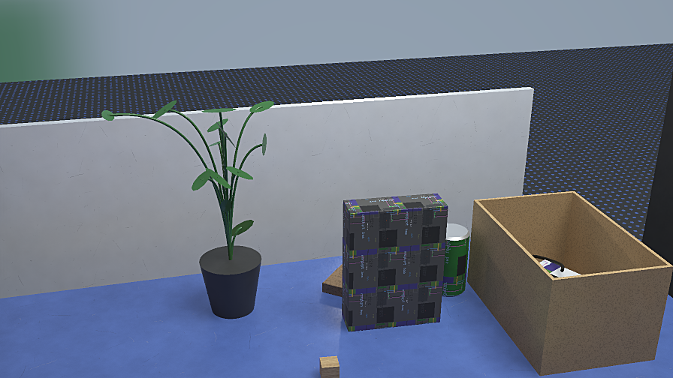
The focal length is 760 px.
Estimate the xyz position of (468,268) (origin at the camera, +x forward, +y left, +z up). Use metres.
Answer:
(1.432, -0.249, -0.151)

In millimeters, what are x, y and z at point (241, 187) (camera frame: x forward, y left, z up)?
(1711, 214, 3)

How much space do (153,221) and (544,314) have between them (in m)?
0.91

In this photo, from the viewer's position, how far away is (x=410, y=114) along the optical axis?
5.763ft

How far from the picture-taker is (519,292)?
122.2 cm

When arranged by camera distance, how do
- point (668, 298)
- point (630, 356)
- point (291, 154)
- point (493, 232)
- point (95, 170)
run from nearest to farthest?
1. point (630, 356)
2. point (493, 232)
3. point (668, 298)
4. point (95, 170)
5. point (291, 154)

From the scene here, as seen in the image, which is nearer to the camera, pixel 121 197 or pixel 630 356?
pixel 630 356

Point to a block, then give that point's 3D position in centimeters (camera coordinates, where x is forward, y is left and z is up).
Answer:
(329, 367), at (114.7, 1.1, -27.0)

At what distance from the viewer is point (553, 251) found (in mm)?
1455

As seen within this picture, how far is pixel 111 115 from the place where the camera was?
113.2 cm

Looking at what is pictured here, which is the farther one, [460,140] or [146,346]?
[460,140]

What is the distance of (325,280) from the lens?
4.606 feet

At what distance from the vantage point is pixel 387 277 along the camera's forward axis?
1.25 metres

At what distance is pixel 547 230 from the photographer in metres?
1.43

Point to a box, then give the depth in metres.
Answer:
(393,261), 1.246 metres

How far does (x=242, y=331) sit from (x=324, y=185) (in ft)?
1.83

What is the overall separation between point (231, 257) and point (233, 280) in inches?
2.09

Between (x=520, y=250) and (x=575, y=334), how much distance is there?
151 millimetres

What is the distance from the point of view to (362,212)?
47.26 inches
